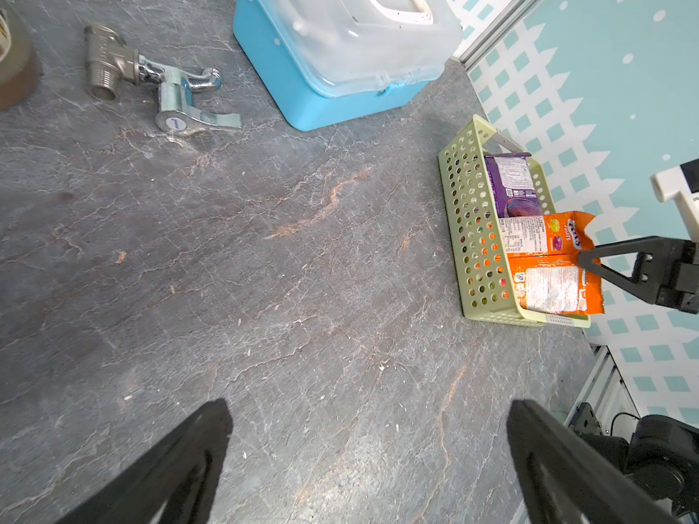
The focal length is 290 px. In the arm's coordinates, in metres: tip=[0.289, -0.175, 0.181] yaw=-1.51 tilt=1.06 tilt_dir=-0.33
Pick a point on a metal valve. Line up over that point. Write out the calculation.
Metal valve: at (116, 62)
Spot straight below the gripper: (239, 415)
Offset right in the image ≈ -0.143 m
Offset up in the image ≈ 0.235 m
Image right, in the arm's axes = (cos(yaw), sin(yaw)) = (cos(-1.51), sin(-1.51)) = (0.061, -0.998)
Image up, in the arm's axes = (-sin(yaw), cos(yaw)) = (0.998, 0.061)
Move = offset right × image right + offset up × image up = -0.143 × (0.061, -0.998) + 0.235 × (0.998, 0.061) = (0.226, 0.157) m
New position = tip + move = (0.289, -0.175) + (0.226, 0.157) = (0.515, -0.018) m
Length of the move = √(0.226² + 0.157²) = 0.275 m
Lined up to begin with (within 0.02 m)? 0.275 ≥ 0.02, so no
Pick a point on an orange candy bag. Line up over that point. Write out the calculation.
Orange candy bag: at (544, 243)
Spot straight below the gripper: (239, 415)
Offset right in the image ≈ 0.329 m
Offset up in the image ≈ 0.187 m
Image right, in the arm's axes = (cos(yaw), sin(yaw)) = (cos(-1.51), sin(-1.51)) = (0.061, -0.998)
Image up, in the arm's axes = (-sin(yaw), cos(yaw)) = (0.998, 0.061)
Move = offset right × image right + offset up × image up = 0.329 × (0.061, -0.998) + 0.187 × (0.998, 0.061) = (0.207, -0.317) m
New position = tip + move = (0.289, -0.175) + (0.207, -0.317) = (0.496, -0.492) m
Length of the move = √(0.207² + (-0.317)²) = 0.379 m
Lined up to begin with (within 0.02 m)? 0.379 ≥ 0.02, so no
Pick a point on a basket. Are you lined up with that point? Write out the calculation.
Basket: at (486, 288)
Spot straight below the gripper: (239, 415)
Offset right in the image ≈ 0.270 m
Offset up in the image ≈ 0.134 m
Image right, in the arm's axes = (cos(yaw), sin(yaw)) = (cos(-1.51), sin(-1.51)) = (0.061, -0.998)
Image up, in the arm's axes = (-sin(yaw), cos(yaw)) = (0.998, 0.061)
Move = offset right × image right + offset up × image up = 0.270 × (0.061, -0.998) + 0.134 × (0.998, 0.061) = (0.150, -0.261) m
New position = tip + move = (0.289, -0.175) + (0.150, -0.261) = (0.439, -0.436) m
Length of the move = √(0.150² + (-0.261)²) = 0.301 m
Lined up (within 0.02 m)? 0.301 ≥ 0.02, so no
